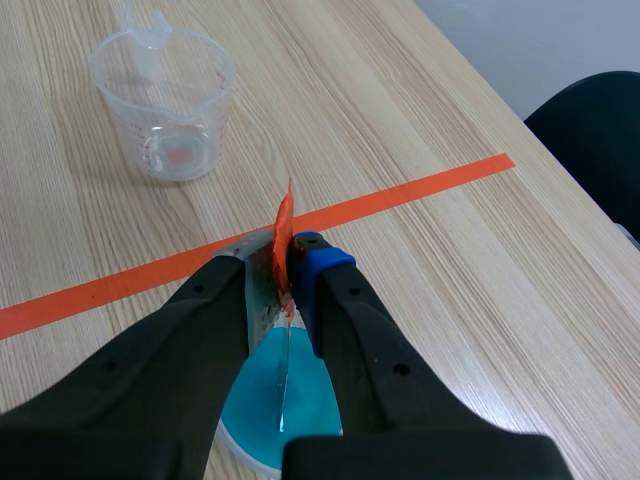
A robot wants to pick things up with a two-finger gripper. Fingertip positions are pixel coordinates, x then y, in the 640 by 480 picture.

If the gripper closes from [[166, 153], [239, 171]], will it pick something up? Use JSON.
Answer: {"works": false, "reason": "finger_hits_object"}

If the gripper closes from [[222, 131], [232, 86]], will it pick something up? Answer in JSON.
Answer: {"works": false, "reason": "too_narrow"}

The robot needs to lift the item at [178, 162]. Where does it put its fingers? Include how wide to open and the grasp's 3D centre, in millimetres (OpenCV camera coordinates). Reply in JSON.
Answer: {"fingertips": [[189, 111], [256, 131]], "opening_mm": 51, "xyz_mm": [-77, -87, 291]}

